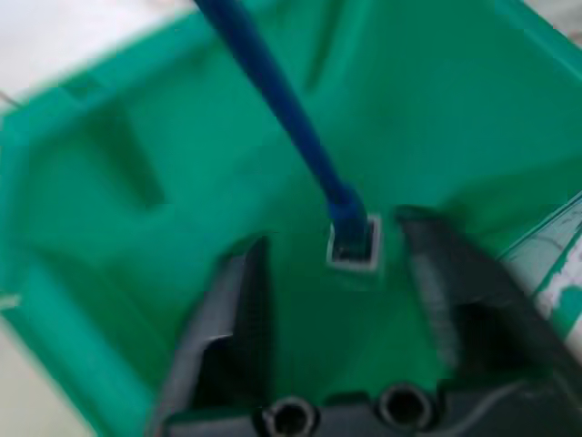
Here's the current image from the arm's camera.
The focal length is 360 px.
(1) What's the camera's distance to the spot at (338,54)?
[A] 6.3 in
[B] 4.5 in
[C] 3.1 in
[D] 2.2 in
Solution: A
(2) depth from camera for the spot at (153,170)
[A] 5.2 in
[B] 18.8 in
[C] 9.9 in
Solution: A
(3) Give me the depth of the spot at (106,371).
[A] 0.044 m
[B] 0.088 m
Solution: B
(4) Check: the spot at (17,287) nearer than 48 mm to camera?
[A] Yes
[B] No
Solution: B
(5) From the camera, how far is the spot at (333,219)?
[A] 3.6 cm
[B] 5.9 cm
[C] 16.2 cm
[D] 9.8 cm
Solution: D
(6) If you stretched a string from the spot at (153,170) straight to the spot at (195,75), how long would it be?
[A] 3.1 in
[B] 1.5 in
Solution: B
